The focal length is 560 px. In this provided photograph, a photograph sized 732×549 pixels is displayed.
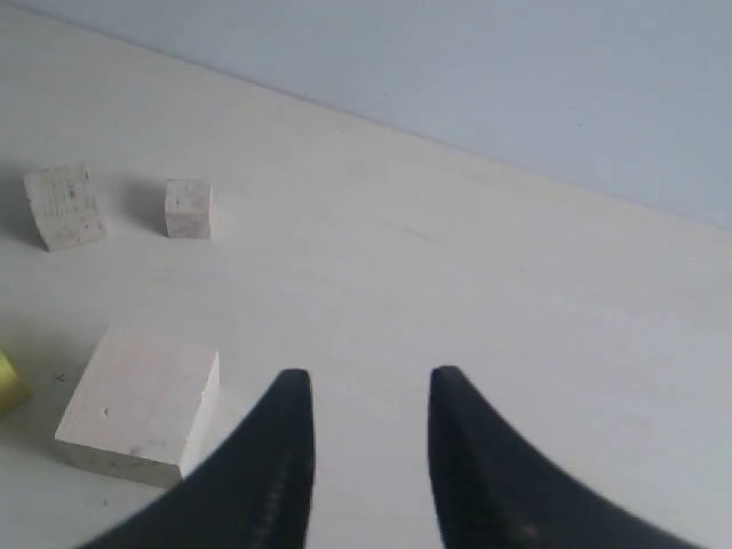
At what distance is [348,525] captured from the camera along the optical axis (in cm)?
43.2

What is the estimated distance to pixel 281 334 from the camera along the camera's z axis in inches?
19.95

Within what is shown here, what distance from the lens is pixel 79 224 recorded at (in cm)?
49.8

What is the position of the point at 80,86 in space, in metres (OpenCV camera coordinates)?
(-0.310, -0.182, 0.623)

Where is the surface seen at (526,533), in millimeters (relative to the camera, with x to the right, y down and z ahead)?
(18, 31, 62)

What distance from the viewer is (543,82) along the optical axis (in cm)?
58.4

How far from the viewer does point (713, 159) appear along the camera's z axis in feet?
1.999

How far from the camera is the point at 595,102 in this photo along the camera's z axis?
0.589 m

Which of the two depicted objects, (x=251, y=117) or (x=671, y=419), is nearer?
(x=671, y=419)

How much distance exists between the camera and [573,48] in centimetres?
54.8

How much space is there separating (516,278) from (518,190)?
123 mm

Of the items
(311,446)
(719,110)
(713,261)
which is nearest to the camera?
(311,446)

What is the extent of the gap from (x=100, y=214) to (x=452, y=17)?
0.377 m

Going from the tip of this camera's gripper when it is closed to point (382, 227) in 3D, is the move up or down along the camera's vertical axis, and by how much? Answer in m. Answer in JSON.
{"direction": "up", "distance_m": 0.061}

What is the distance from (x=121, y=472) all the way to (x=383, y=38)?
463 millimetres

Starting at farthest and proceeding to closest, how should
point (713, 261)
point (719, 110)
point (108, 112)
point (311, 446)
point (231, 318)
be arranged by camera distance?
point (713, 261), point (108, 112), point (719, 110), point (231, 318), point (311, 446)

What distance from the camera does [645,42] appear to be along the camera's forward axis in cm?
52.6

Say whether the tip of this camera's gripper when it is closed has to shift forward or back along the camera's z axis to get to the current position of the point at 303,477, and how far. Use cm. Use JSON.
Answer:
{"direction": "back", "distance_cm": 1.7}

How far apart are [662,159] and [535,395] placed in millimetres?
307

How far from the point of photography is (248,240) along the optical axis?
1.821 ft

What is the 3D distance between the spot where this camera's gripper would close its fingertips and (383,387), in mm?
387

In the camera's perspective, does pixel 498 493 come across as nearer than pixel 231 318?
Yes

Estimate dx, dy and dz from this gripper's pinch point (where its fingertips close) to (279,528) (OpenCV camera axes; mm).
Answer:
(-14, 6, -39)

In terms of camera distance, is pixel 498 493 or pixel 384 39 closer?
pixel 498 493

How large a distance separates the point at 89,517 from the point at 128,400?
102 mm

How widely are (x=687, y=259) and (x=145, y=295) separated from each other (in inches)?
22.94

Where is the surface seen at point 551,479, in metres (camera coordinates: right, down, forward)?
(0.025, 0.030, 0.075)
